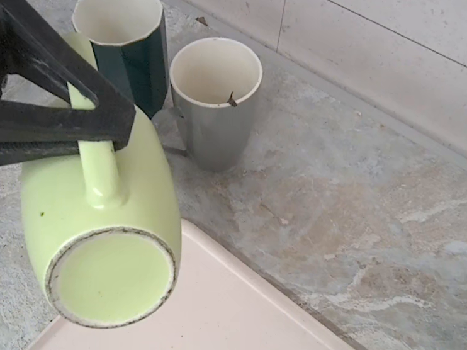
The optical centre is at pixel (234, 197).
Prompt: Tell me the x, y and z of the light green mug as seen from the camera, in inches, with x right, y up, z backward.
Response: (-1.7, 0.2, -5.9)

Prompt: Estimate the offset from the camera to the dark green cup in inches, expressed along x right, y up, z backward.
Response: (-3.3, 6.1, -14.9)

